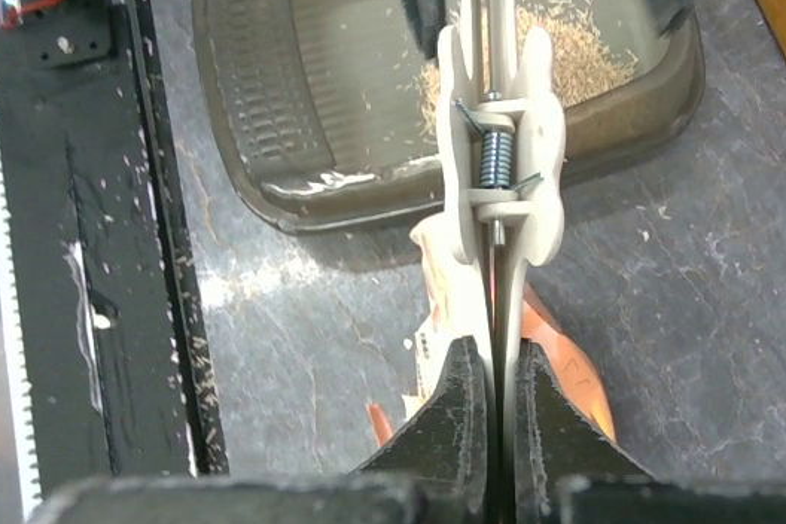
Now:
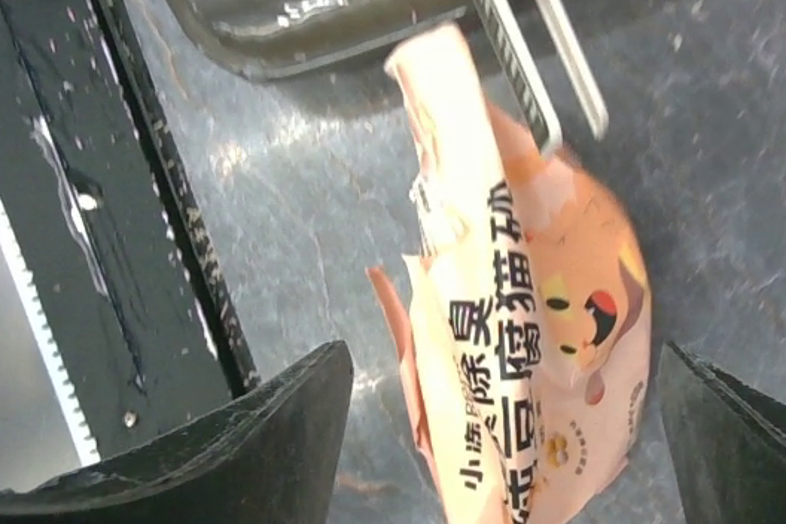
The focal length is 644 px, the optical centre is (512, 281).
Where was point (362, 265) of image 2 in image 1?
[356, 403]
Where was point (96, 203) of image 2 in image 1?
[109, 323]
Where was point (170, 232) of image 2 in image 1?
[175, 357]
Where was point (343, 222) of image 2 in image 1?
[340, 362]
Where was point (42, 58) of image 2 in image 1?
[91, 193]
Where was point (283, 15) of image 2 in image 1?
[320, 182]
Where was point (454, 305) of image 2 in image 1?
hidden
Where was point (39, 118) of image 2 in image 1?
[75, 243]
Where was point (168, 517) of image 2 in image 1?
on the gripper
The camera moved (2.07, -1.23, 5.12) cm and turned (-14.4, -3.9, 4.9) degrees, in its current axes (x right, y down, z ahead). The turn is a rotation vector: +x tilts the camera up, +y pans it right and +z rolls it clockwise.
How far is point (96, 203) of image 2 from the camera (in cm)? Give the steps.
Same point in image 1: (109, 323)
Lens distortion: small
Corrected for the turn = (109, 323) rotated by (14.4, 3.9, -4.9) degrees = (163, 193)
Disparity in x = 163 - 96 = 67 px
Pixels from centre = 163 - 512 = -349 px
Depth = (focal length * move right - pixels from centre * move ahead) / disparity = (644 * 2.07 - (-349) * 5.12) / 67 = (1333.08 - (-1786.88)) / 67 = 3119.96 / 67 = 46.6 cm
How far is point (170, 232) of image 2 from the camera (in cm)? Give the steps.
Same point in image 1: (175, 357)
Lens distortion: small
Corrected for the turn = (175, 357) rotated by (14.4, 3.9, -4.9) degrees = (231, 220)
Disparity in x = 231 - 170 = 61 px
Pixels from centre = 231 - 512 = -281 px
Depth = (focal length * move right - pixels from centre * move ahead) / disparity = (644 * 2.07 - (-281) * 5.12) / 61 = (1333.08 - (-1438.72)) / 61 = 2771.8 / 61 = 45.4 cm
